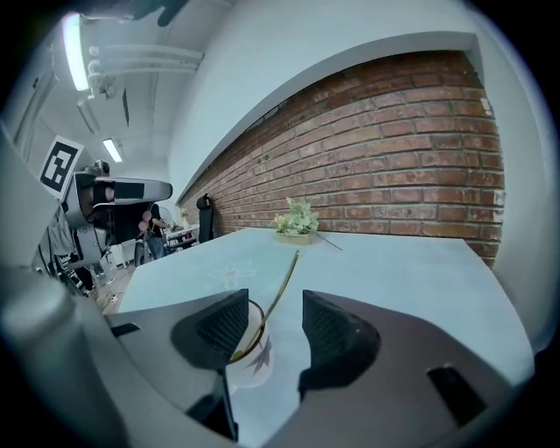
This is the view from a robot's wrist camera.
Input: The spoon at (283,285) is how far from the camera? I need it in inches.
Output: 11.2 in
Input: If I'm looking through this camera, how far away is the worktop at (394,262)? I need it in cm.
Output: 26.2 cm
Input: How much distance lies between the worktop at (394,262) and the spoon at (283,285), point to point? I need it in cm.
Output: 28.1 cm
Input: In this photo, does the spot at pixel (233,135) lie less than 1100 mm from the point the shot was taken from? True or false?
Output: true
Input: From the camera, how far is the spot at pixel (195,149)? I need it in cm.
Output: 115.7 cm
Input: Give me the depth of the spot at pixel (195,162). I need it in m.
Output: 1.223 m
